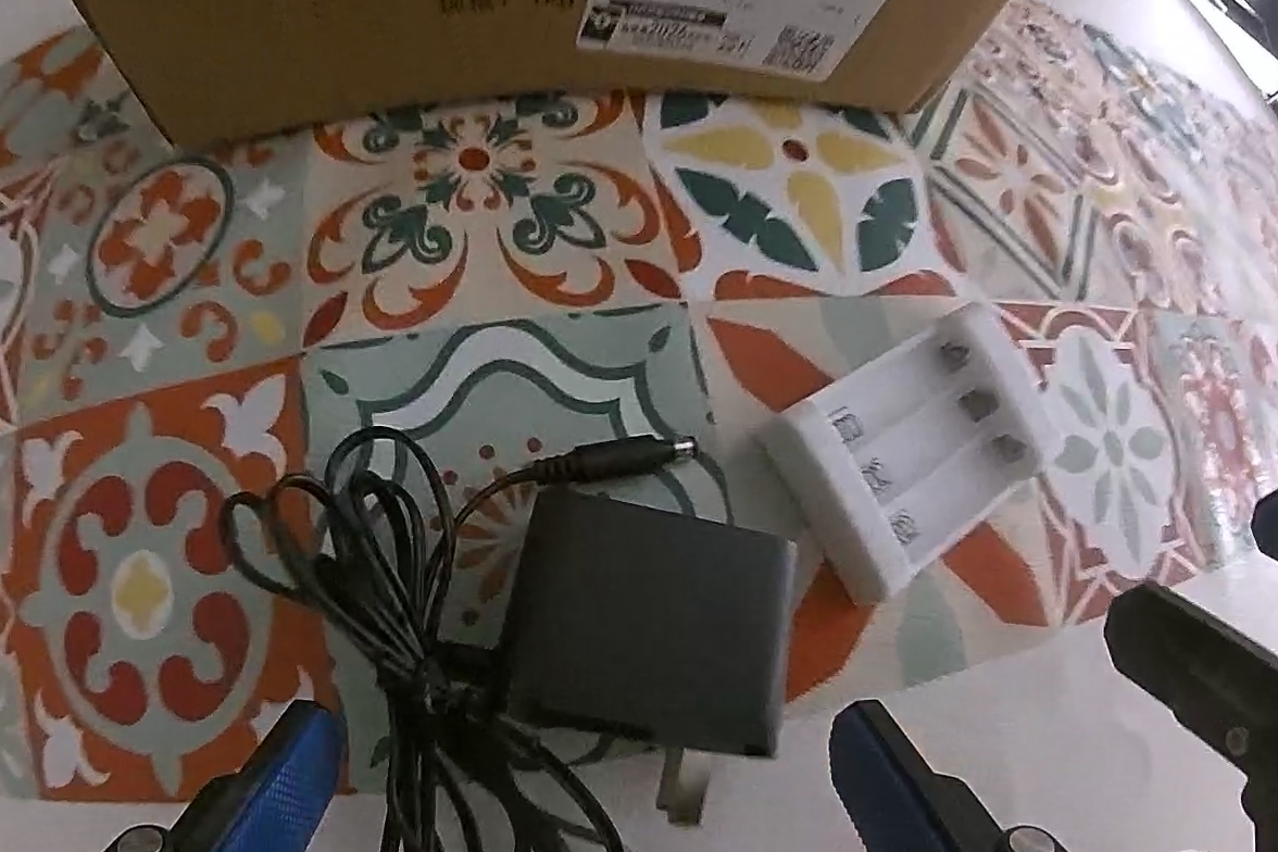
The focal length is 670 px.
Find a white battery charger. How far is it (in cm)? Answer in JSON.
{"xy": [914, 452], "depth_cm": 14.3}
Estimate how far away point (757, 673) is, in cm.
11.6
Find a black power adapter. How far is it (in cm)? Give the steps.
Pixel: (648, 631)
Endpoints: (508, 597), (787, 656)
Apparent size = √((787 - 508)² + (656 - 597)²) = 285 px
True size ≈ 5.2 cm
Depth = focal length · true size / apparent size = 670 · 5.2 / 285 = 12.2 cm
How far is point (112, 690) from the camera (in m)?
0.13
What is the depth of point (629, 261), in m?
0.15
